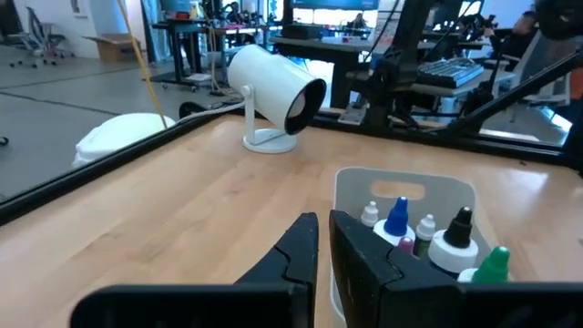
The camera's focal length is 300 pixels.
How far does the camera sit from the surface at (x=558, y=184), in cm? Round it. 49 cm
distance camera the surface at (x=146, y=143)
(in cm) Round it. 54 cm
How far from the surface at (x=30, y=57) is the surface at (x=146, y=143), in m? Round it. 6.65 m
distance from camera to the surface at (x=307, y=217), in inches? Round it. 4 in
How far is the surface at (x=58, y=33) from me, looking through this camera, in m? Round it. 5.13 m
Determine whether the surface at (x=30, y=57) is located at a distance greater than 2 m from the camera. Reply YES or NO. YES
